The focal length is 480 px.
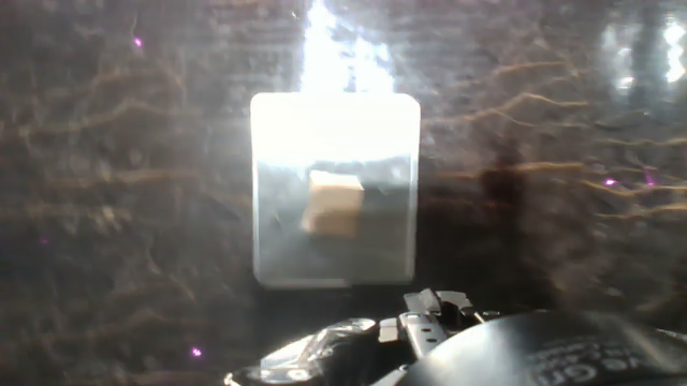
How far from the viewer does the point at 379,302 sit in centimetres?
33.7

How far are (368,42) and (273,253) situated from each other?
152mm

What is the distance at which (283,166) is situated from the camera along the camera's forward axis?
316 millimetres

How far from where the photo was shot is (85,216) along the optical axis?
1.060ft

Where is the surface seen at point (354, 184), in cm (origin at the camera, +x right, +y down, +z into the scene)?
(0.3, -0.7, 32.0)

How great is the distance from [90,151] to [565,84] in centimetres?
31.2

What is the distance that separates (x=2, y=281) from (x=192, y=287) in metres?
0.13

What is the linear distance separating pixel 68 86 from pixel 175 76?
0.07 metres

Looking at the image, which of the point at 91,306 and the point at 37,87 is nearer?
the point at 37,87

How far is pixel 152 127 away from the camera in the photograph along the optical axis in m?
0.32

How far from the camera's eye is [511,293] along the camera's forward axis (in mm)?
340

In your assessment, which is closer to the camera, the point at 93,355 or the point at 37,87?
the point at 37,87

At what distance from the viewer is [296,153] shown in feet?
1.03

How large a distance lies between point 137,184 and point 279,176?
9.4 centimetres

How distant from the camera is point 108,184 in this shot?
1.051 feet

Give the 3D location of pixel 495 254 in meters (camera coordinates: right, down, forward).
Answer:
(0.100, 0.040, 0.336)

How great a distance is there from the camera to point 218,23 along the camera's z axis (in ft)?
1.01

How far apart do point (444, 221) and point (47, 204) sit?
26.4 cm

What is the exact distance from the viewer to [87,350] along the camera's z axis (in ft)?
1.11

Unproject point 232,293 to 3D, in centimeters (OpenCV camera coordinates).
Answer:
(-8.1, 6.7, 33.4)
